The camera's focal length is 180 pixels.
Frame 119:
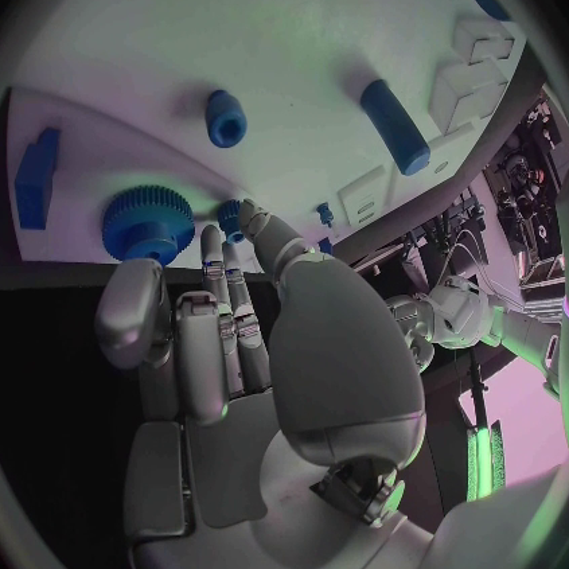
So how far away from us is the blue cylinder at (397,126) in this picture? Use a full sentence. The camera's distance to the blue cylinder at (397,126) comes out to 5.8 centimetres.
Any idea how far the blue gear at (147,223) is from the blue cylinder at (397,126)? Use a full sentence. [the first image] distance from the blue gear at (147,223) to the blue cylinder at (397,126) is roughly 13.1 centimetres
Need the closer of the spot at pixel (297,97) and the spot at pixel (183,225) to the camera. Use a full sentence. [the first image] Of the spot at pixel (297,97) and the spot at pixel (183,225), the shallower in depth is the spot at pixel (297,97).
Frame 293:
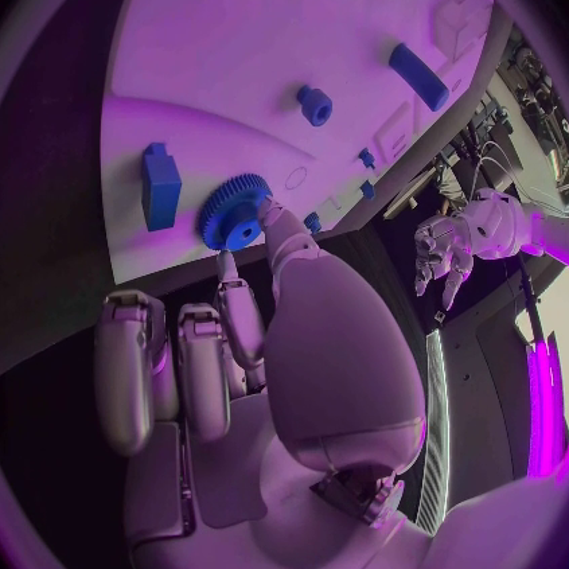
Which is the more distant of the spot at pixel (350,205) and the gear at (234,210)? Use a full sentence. Of the spot at pixel (350,205) and the gear at (234,210), the one with the larger depth is the spot at pixel (350,205).
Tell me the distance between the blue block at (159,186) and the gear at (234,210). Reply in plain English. Straight-line distance, the blue block at (159,186) to the gear at (234,210): 6.6 centimetres.
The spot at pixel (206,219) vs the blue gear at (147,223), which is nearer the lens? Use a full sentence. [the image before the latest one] Comparing the spot at pixel (206,219) with the blue gear at (147,223), the nearer to the camera is the blue gear at (147,223).
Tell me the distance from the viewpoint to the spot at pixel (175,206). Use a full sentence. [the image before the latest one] The image puts the spot at pixel (175,206) at a depth of 8.7 centimetres.
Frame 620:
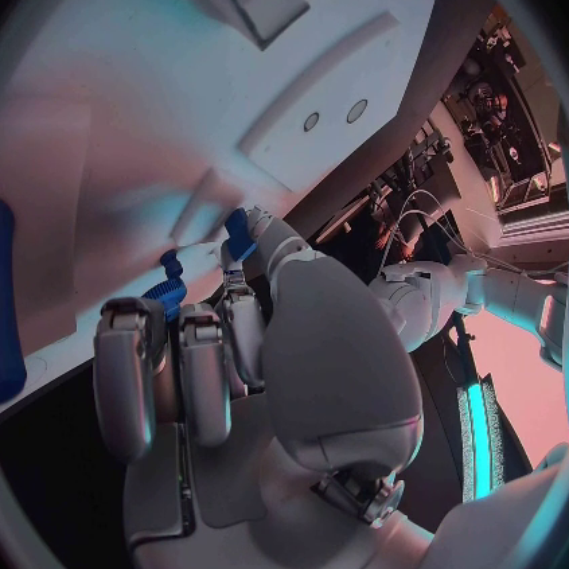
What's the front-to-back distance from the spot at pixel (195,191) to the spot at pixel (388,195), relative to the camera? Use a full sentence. The range offset of the spot at pixel (388,195) beyond the spot at pixel (195,191) is 108.8 centimetres.
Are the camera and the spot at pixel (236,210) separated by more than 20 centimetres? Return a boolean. False
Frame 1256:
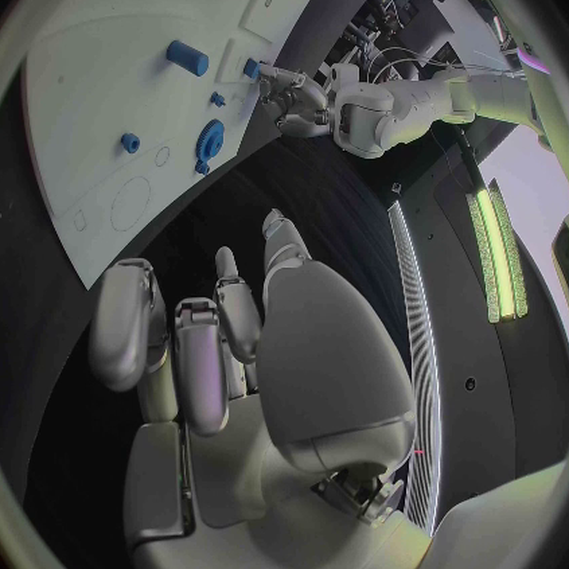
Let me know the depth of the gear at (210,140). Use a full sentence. Along the camera's viewing axis, the gear at (210,140) is 23.5 centimetres out.
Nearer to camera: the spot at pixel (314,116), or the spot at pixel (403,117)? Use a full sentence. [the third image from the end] Looking at the spot at pixel (314,116) and the spot at pixel (403,117), what sits nearer the lens is the spot at pixel (314,116).
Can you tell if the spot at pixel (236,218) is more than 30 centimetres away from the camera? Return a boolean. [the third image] False
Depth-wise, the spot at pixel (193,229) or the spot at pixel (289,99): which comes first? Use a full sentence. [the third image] Of the spot at pixel (193,229) and the spot at pixel (289,99), the one in front from the camera's view is the spot at pixel (289,99).
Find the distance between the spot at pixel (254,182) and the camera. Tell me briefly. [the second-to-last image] The spot at pixel (254,182) sits 12.5 centimetres from the camera.
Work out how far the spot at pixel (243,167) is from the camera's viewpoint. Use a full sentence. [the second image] The camera's distance to the spot at pixel (243,167) comes out to 10.5 centimetres.
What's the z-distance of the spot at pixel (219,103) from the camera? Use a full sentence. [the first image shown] The camera's distance to the spot at pixel (219,103) comes out to 4.5 centimetres.
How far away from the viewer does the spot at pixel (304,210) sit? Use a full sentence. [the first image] The spot at pixel (304,210) has a depth from the camera of 17.5 centimetres.
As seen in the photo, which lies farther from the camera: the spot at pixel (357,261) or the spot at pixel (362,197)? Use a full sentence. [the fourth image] Of the pair the spot at pixel (357,261) and the spot at pixel (362,197), the one farther out is the spot at pixel (362,197).
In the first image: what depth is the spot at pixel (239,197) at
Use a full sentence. Seen from the camera, the spot at pixel (239,197) lies at a depth of 12.0 centimetres.
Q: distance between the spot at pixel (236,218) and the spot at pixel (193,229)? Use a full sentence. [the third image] In the real scene, the spot at pixel (236,218) and the spot at pixel (193,229) are separated by 3.2 centimetres, point to point.
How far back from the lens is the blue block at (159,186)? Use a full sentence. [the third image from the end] The blue block at (159,186) appears at a camera distance of 5.1 centimetres.
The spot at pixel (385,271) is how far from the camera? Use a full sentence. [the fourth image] Relative to the camera, the spot at pixel (385,271) sits at a depth of 153.5 centimetres.
